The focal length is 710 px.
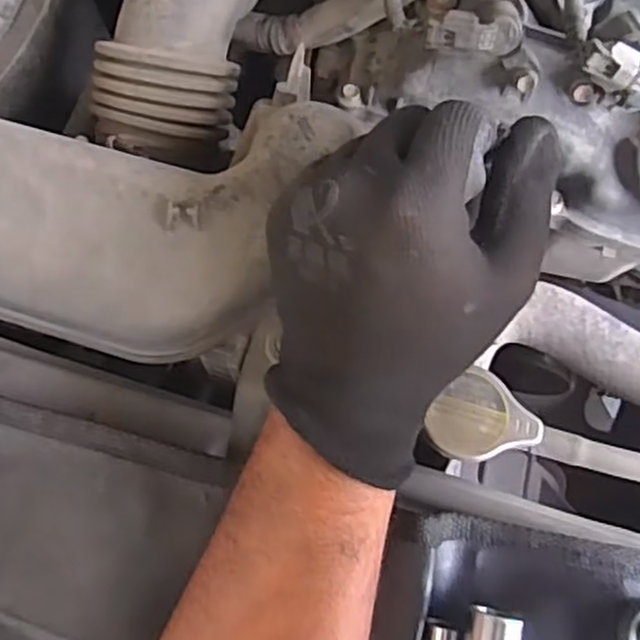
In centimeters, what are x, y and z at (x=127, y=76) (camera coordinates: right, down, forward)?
(-10.2, -13.0, 35.9)

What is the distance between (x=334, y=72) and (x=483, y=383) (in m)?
0.232

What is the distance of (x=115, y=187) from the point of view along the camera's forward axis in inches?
12.38

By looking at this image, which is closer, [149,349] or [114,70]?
[149,349]

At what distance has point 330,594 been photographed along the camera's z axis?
26.3 cm

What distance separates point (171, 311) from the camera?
0.315 metres

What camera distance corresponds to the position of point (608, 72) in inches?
14.48

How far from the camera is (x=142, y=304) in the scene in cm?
31.5

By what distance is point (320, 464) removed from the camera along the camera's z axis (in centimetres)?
26.7

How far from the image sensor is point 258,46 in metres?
0.453

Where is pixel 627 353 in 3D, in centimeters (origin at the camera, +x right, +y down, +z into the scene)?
(17.9, 1.7, 43.5)

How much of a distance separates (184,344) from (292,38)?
226 millimetres

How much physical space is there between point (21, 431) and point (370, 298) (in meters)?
0.185

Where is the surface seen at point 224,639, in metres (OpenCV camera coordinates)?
(-0.034, 0.108, 0.261)

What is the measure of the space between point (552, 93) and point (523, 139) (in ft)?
0.551

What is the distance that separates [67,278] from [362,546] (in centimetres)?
16.8

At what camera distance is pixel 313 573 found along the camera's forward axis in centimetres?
26.2

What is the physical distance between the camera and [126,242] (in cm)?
31.4

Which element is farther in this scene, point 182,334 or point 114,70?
point 114,70

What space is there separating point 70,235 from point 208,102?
0.384 ft
